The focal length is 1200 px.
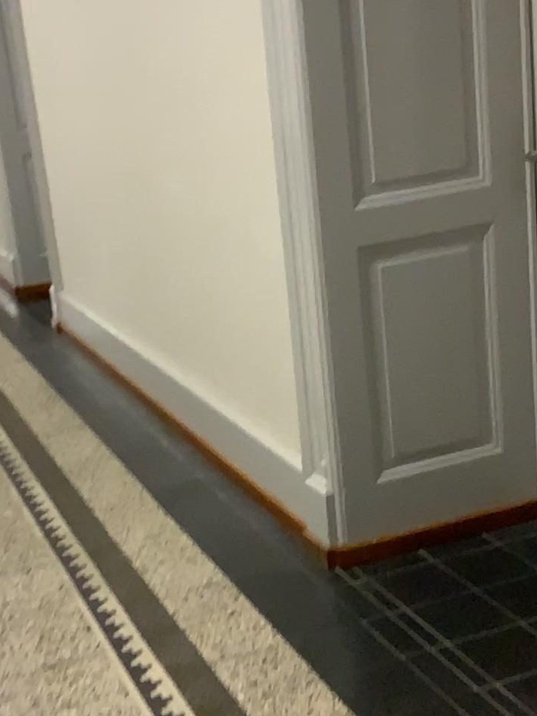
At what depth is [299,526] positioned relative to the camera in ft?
11.3

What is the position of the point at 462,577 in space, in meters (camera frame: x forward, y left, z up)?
(3.15, -0.51, -0.57)

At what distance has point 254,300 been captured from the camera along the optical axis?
358 cm

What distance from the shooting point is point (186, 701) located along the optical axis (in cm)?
266

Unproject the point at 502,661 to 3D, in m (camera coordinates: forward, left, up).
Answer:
(2.71, -0.53, -0.68)

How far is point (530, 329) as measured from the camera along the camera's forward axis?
341 cm

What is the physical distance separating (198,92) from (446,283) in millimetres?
1048

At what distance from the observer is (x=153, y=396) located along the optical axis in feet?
15.6

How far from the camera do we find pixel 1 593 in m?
3.30

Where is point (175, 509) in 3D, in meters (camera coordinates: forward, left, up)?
(3.76, 0.29, -0.48)

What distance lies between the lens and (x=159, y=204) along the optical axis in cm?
431

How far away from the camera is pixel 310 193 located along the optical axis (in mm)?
2987

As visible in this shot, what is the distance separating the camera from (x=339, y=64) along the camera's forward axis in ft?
9.66
